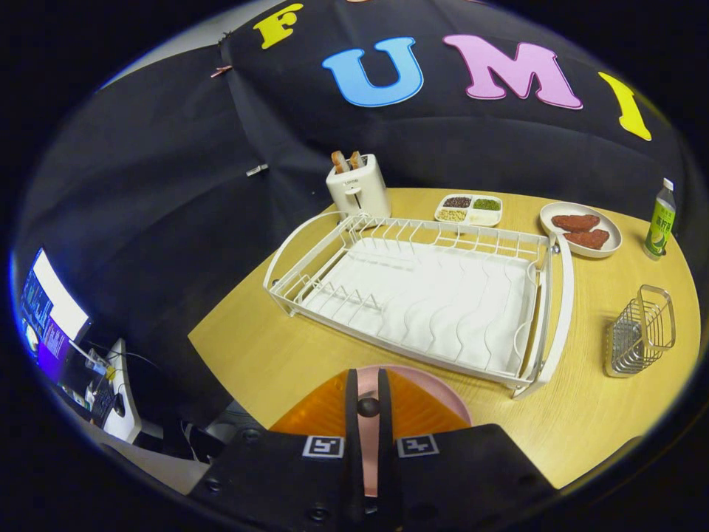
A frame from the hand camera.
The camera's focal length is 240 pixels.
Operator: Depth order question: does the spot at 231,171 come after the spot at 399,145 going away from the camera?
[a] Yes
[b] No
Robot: a
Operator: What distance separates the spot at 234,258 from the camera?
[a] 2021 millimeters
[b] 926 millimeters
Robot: b
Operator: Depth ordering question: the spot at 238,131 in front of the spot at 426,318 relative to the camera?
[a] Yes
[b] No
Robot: b
